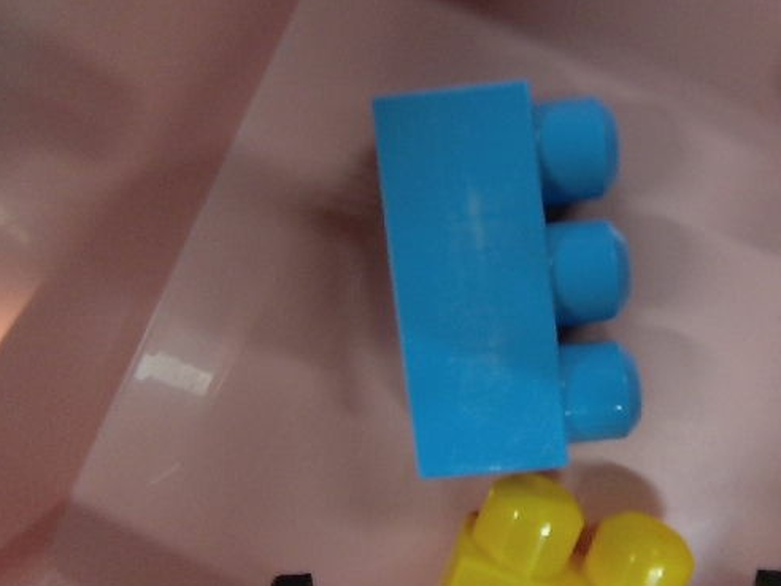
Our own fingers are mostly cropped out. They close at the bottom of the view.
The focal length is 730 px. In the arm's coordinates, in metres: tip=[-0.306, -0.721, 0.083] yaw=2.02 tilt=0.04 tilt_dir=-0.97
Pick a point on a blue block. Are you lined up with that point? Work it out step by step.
Blue block: pixel (488, 277)
Where the gripper would land: (531, 504)
Error right in the image: about -0.011 m
Error up in the image: about 0.065 m
Image right, in the arm's axes = (cos(yaw), sin(yaw)) = (cos(2.02), sin(2.02)) = (-0.434, 0.901)
Image up, in the arm's axes = (-sin(yaw), cos(yaw)) = (-0.901, -0.434)
Move = error right * image right + error up * image up = -0.011 * (-0.434, 0.901) + 0.065 * (-0.901, -0.434) = (-0.054, -0.038) m
Goal = tip + move = (-0.306, -0.721) + (-0.054, -0.038) = (-0.360, -0.759) m
Length of the move = sqrt((-0.054)^2 + (-0.038)^2) = 0.066 m
Lined up (within 0.02 m)? 0.066 >= 0.02, so no
